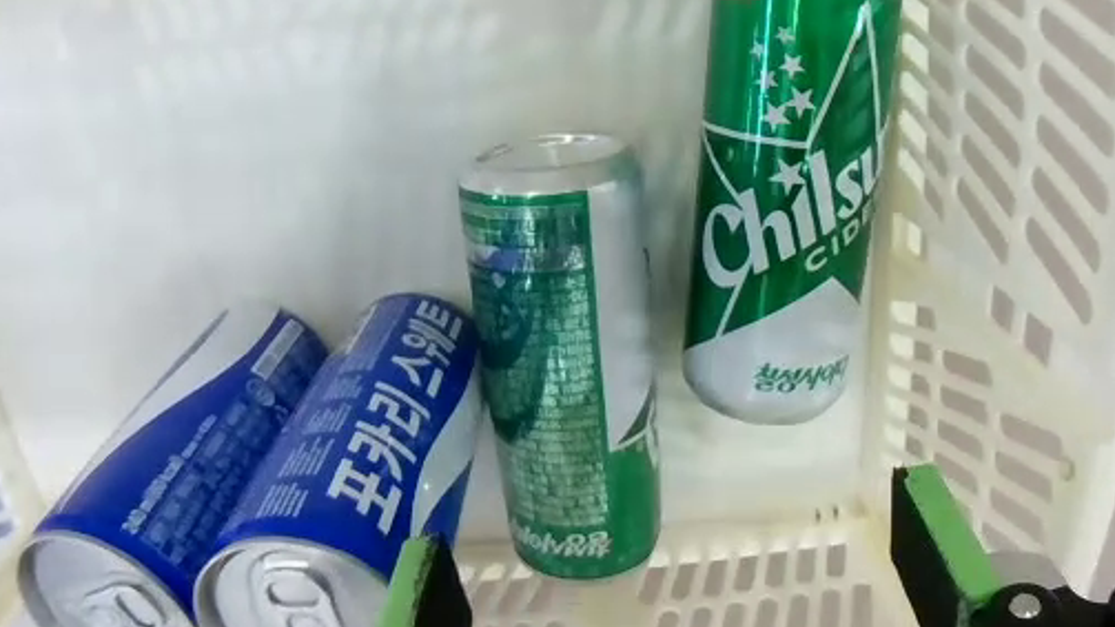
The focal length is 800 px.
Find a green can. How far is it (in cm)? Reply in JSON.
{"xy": [803, 47], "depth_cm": 18.9}
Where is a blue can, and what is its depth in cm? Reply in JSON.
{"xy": [109, 568], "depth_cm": 14.1}
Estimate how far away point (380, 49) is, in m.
0.234
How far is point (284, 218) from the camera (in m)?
0.251
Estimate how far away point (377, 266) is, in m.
0.258
